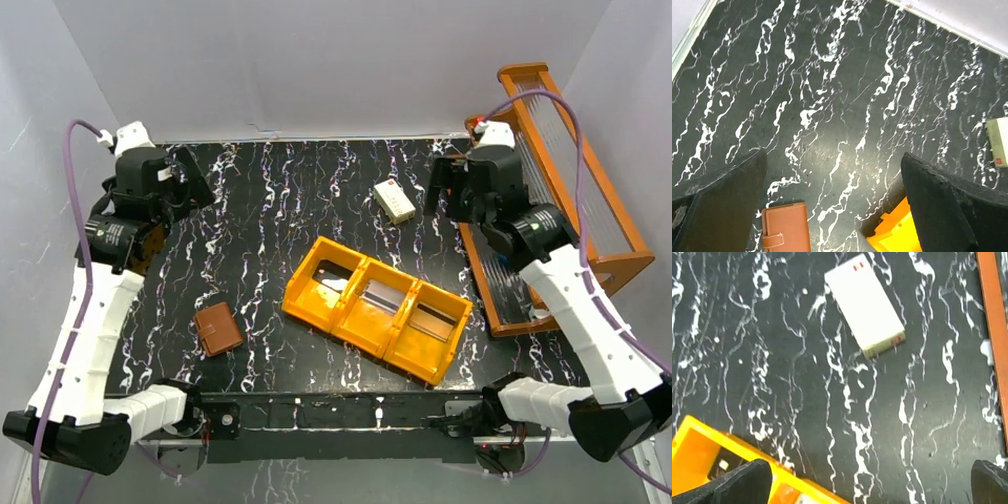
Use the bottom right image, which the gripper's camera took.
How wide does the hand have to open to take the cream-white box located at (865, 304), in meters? approximately 0.056 meters
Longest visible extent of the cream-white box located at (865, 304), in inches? approximately 4.6 inches
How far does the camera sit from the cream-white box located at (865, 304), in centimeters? approximately 42.6 centimeters
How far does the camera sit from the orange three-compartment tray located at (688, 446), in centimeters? approximately 39.9 centimeters
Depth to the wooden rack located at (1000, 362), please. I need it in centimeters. approximately 40.6 centimeters
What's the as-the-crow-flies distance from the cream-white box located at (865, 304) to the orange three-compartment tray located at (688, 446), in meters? approximately 0.258 meters
